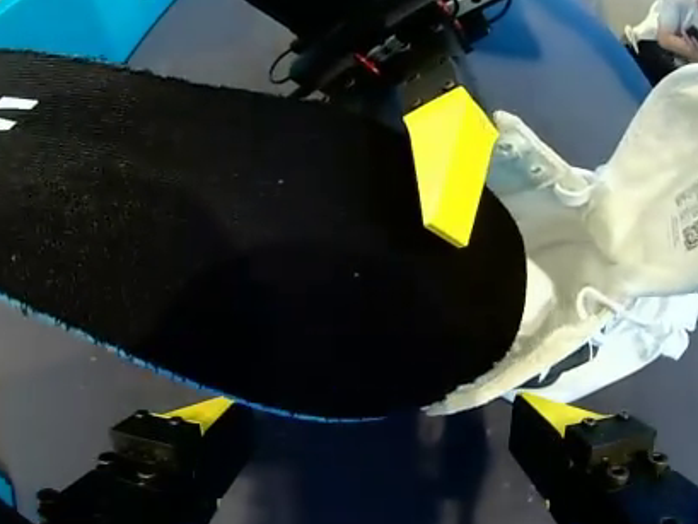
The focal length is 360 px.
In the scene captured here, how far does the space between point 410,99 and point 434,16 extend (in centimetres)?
4.8

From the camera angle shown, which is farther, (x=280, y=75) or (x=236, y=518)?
(x=280, y=75)

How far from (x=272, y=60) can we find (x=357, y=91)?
0.189 meters

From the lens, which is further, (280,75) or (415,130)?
(280,75)

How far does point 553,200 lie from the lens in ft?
0.400

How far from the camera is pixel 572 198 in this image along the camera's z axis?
0.115m

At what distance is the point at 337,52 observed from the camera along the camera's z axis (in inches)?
5.57

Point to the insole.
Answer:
(185, 236)

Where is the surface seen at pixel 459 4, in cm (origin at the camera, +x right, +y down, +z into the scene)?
(4.1, -10.3, 11.2)

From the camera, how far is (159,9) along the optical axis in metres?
0.324

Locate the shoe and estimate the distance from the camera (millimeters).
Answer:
(659, 212), 96 millimeters

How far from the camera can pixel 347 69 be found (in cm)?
13.9

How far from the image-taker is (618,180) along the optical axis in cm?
10.8

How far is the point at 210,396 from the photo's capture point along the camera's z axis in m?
0.177

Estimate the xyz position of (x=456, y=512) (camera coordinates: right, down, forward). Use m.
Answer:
(0.054, 0.136, 0.154)

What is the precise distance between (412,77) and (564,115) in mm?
251

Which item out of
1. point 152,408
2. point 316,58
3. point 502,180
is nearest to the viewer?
point 502,180

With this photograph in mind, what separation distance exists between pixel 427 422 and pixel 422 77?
16.2cm

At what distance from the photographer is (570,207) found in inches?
4.84
